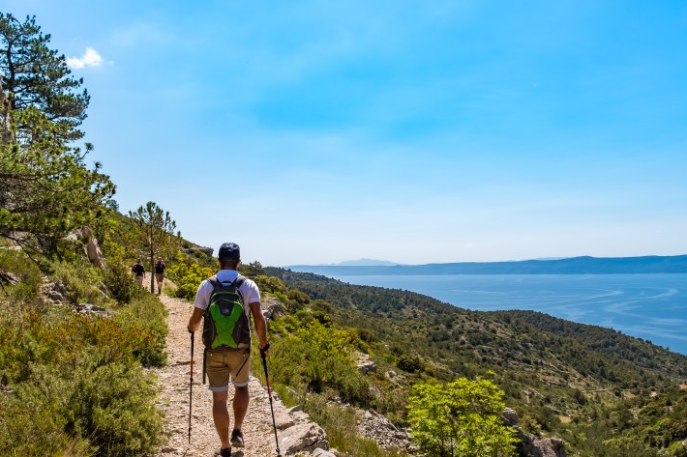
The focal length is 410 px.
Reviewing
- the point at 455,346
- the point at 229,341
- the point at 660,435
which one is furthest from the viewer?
the point at 455,346

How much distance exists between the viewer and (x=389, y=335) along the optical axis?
60.0m

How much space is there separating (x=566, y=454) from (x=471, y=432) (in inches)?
1738

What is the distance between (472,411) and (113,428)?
11731 mm

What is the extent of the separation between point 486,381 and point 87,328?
11647 mm

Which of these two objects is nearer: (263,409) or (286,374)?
(263,409)

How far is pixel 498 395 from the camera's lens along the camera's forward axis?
12.8m

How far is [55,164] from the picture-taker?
8.74 meters

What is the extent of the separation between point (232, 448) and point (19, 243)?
7.38 meters

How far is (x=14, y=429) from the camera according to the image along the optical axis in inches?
137

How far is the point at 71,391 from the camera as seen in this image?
453cm

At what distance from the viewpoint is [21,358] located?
5.42 m

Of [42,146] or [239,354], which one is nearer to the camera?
[239,354]

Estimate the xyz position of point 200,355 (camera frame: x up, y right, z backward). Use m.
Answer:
(-3.12, -3.49, -9.68)

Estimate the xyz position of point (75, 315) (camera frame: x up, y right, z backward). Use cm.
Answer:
(-188, -572, -840)

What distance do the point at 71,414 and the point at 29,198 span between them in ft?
21.7

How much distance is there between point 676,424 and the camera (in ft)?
176

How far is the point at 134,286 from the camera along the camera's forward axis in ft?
50.2

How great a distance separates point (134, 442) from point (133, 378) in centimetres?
145

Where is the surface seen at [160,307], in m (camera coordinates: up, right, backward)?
(-2.83, -6.46, -14.00)

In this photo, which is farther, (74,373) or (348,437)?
(348,437)

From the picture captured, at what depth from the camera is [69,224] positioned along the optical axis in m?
9.02

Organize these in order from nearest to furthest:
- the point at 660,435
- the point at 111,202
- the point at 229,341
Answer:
the point at 229,341 → the point at 111,202 → the point at 660,435
